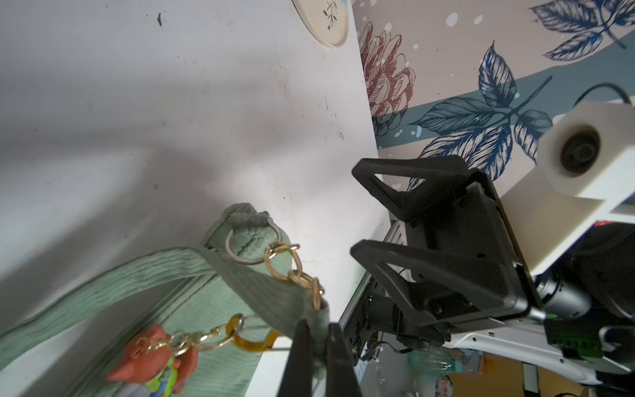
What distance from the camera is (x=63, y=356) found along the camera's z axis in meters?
0.150

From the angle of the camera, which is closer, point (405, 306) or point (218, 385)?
point (405, 306)

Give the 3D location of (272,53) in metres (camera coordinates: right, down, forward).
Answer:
(-0.060, -0.183, 0.324)

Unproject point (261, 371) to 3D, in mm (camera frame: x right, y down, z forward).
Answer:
(-64, 184, 276)

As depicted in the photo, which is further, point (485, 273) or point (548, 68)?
point (548, 68)

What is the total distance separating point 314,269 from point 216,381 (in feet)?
0.616

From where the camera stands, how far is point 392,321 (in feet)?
1.478

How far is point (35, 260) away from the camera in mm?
143

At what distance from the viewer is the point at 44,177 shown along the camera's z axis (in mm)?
147

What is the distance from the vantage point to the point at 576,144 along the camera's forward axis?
0.359 ft

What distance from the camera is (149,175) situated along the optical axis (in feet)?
0.636

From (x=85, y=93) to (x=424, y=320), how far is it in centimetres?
26.7

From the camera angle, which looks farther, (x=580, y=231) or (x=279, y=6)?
(x=279, y=6)

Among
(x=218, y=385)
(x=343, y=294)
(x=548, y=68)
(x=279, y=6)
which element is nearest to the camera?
(x=218, y=385)

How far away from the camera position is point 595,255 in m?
0.158

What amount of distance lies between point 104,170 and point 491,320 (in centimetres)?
26.6

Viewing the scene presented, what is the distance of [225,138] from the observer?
0.836 feet

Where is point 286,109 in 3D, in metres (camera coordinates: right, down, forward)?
(-0.043, -0.119, 0.342)

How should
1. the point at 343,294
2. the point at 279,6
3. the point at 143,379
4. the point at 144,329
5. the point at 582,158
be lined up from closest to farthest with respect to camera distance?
1. the point at 582,158
2. the point at 143,379
3. the point at 144,329
4. the point at 279,6
5. the point at 343,294

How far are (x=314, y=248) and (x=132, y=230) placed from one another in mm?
243

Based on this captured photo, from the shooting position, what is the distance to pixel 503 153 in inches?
22.16

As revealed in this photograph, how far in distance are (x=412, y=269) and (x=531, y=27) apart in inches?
24.32

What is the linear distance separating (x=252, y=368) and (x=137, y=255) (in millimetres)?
154
